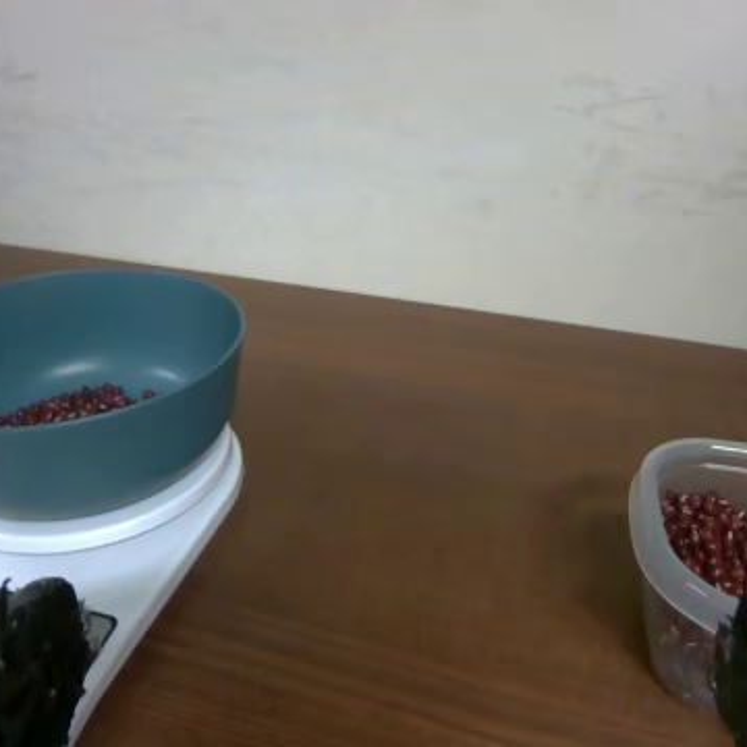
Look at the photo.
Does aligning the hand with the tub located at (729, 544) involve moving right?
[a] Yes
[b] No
a
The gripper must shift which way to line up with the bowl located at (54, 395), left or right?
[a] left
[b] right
a
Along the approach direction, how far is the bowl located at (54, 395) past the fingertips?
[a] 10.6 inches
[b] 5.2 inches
a
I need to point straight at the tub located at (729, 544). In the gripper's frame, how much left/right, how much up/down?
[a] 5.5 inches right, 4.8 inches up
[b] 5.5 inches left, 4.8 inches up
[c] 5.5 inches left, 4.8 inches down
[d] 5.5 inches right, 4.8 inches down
d
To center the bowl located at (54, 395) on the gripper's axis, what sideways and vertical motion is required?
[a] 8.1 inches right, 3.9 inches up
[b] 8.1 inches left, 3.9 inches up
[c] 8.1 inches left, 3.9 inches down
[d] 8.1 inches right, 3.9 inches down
c
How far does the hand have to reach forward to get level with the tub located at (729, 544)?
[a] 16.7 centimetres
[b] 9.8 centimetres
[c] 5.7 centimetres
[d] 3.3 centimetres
a
